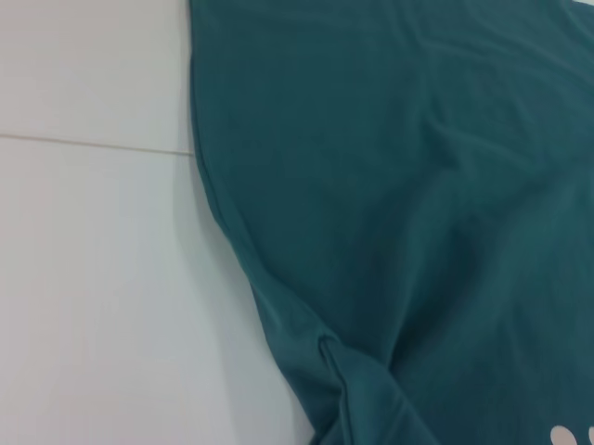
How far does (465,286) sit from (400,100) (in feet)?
0.501

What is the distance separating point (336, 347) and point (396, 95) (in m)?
0.217

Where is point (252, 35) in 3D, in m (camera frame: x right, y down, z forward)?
(-0.026, -0.130, 0.386)

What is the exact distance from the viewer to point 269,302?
255mm

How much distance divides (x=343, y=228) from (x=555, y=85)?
267mm

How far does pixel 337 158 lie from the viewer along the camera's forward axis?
33.4cm

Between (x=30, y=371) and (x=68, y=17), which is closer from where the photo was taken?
(x=30, y=371)

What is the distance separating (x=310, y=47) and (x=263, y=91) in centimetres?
6.8

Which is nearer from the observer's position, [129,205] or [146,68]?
[129,205]

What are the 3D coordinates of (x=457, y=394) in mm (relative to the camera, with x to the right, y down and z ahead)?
(72, 73, 247)

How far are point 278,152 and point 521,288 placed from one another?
0.151 metres

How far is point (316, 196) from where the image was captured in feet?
1.014

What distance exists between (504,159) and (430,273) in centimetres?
12.6

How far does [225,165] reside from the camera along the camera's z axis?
304 mm

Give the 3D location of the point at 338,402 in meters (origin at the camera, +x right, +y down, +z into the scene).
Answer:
(0.019, 0.071, 0.227)

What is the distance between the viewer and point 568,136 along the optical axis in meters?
0.414

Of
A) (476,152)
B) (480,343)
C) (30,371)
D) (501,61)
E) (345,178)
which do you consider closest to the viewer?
(30,371)

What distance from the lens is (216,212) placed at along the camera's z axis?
283 mm

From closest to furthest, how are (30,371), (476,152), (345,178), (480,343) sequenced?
(30,371) → (480,343) → (345,178) → (476,152)

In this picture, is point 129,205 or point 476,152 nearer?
point 129,205

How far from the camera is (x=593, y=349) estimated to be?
0.292 m

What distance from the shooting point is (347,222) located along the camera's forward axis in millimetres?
302

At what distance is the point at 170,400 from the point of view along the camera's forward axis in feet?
0.723
